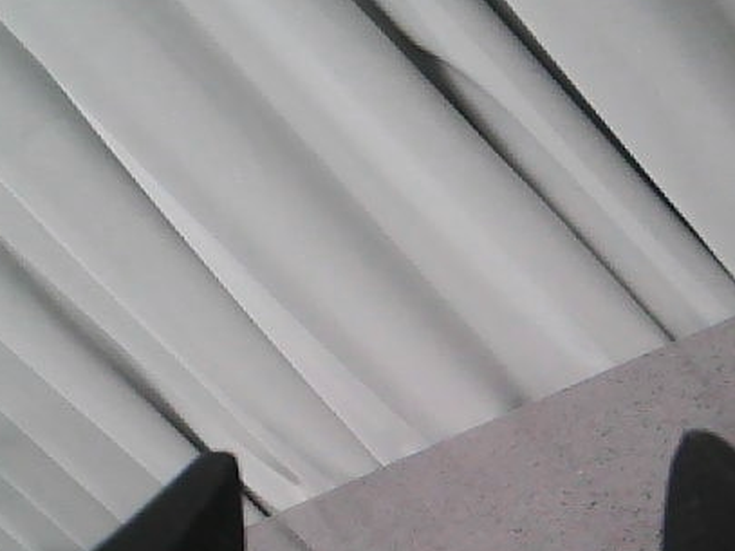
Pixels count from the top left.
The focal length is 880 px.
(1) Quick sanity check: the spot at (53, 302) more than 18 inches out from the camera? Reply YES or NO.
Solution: YES
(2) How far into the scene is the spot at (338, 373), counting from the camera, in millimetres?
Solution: 867 millimetres
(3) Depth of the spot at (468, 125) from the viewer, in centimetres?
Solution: 67.2 centimetres
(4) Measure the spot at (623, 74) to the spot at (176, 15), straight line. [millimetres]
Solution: 392 millimetres
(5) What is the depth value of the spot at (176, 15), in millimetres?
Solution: 762 millimetres
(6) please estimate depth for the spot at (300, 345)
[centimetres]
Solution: 86.8 centimetres
